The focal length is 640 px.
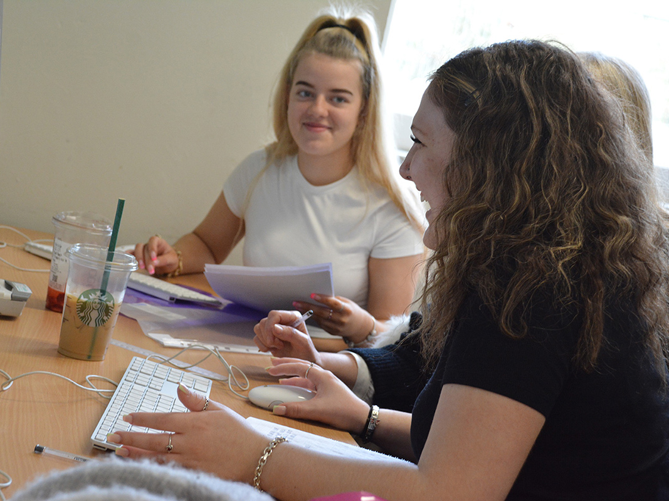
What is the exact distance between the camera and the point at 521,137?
31.3 inches

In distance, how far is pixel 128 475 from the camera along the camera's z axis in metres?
0.40

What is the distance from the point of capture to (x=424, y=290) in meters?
0.90

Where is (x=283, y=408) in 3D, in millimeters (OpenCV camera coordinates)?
(-75, 232, 940)

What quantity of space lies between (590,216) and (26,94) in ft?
6.02

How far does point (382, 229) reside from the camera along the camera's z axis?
1.71 metres

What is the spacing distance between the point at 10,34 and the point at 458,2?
58.0 inches

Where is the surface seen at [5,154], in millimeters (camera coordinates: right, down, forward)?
(-1056, -309, 2040)

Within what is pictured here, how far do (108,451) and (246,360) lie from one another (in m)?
0.46

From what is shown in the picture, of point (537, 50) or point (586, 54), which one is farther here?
point (586, 54)

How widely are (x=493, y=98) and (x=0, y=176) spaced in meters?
1.77

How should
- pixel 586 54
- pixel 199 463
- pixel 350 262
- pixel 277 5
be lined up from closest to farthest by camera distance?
1. pixel 199 463
2. pixel 586 54
3. pixel 350 262
4. pixel 277 5

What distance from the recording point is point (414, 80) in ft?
7.61

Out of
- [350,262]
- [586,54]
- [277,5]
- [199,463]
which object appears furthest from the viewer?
[277,5]

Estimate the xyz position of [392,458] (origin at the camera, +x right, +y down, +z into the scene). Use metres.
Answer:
(0.07, 0.24, 0.76)

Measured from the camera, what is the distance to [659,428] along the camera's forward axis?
78 centimetres

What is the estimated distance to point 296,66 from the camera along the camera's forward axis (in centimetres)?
181

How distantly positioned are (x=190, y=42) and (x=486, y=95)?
145 cm

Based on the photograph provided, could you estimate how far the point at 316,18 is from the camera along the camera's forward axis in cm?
182

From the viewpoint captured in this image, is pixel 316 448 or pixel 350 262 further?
pixel 350 262

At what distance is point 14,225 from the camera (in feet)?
6.76

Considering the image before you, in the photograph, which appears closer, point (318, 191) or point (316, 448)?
point (316, 448)

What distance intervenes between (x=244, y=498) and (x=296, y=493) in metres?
0.33
